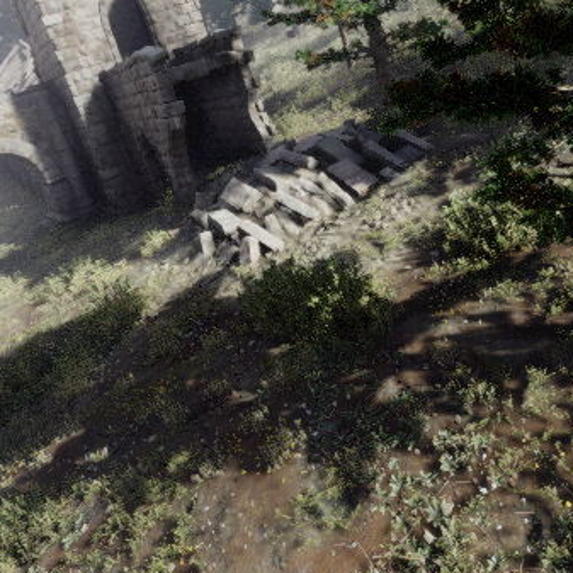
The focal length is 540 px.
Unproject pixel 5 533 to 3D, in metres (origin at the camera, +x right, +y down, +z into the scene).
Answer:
(-3.57, 3.05, 7.16)

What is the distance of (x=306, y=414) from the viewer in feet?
23.1

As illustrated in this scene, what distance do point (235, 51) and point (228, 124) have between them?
320 centimetres

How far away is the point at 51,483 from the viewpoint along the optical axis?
7793mm

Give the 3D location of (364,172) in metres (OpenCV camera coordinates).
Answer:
(1.75, -2.65, 12.30)

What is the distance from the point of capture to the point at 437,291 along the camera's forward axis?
8.20 meters

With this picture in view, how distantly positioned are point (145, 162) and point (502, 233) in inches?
538

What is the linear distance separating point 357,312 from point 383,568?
3.59 metres

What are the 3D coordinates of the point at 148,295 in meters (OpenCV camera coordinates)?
(-3.22, 0.13, 12.56)

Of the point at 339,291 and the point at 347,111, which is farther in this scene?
the point at 347,111

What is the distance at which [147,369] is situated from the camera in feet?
31.7

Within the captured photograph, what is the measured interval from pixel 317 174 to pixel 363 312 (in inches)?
226

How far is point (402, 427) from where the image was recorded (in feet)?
21.1

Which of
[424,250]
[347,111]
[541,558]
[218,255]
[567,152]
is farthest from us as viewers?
[347,111]

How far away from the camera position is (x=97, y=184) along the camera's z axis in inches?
850

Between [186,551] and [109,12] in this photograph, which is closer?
[186,551]

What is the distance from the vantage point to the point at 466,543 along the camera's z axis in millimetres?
5316

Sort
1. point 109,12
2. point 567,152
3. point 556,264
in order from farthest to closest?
point 109,12 > point 567,152 > point 556,264

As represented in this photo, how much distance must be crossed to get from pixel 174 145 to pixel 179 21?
7461 millimetres

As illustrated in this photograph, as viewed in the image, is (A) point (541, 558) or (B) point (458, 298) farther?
(B) point (458, 298)

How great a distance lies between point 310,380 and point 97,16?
1699cm

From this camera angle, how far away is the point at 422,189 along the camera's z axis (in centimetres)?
1114

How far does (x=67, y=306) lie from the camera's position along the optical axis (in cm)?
1449
